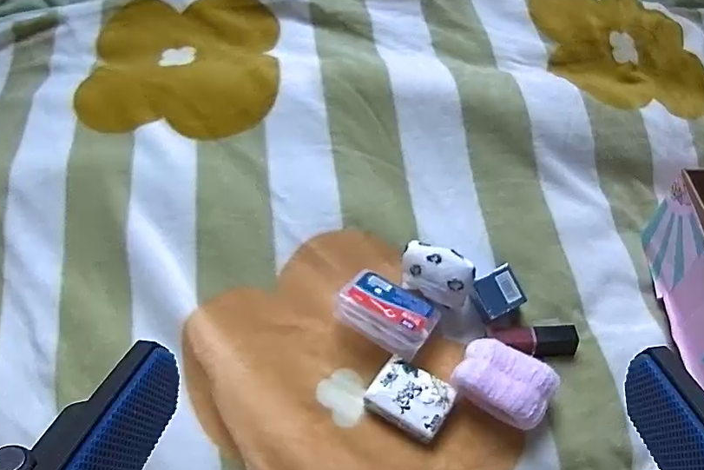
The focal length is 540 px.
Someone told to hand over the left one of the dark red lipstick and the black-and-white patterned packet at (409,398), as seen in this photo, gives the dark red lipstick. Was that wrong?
yes
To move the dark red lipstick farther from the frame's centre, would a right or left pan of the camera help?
left
